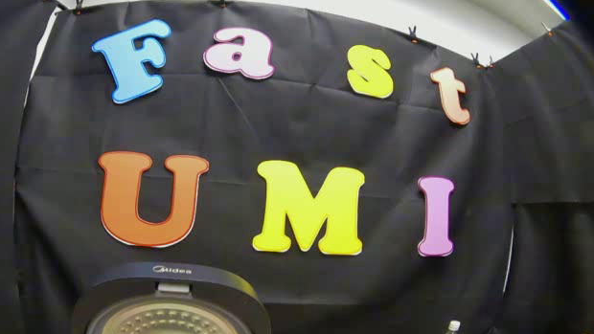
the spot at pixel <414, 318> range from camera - 85.4 centimeters
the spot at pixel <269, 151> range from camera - 87.3 centimeters
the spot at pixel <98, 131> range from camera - 74.2 centimeters
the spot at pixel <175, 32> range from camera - 90.7 centimeters
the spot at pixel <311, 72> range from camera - 96.5 centimeters
